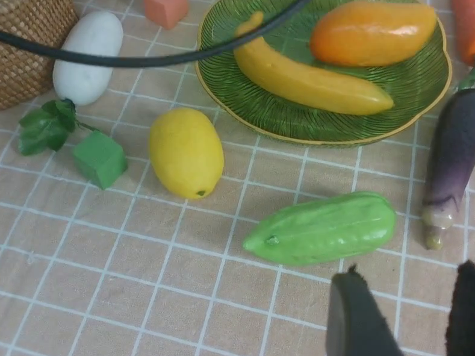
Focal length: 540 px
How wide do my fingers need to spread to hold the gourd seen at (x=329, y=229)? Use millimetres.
roughly 51 millimetres
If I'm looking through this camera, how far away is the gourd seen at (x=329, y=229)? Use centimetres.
Around 43.3 centimetres.
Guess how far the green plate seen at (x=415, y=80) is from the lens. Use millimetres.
It's about 546 millimetres away.
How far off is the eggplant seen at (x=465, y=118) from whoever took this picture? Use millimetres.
Looks like 495 millimetres.
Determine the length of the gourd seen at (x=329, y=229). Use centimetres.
Maybe 12.6 centimetres.
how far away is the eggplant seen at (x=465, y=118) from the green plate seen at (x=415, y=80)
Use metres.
Roughly 0.072 metres.
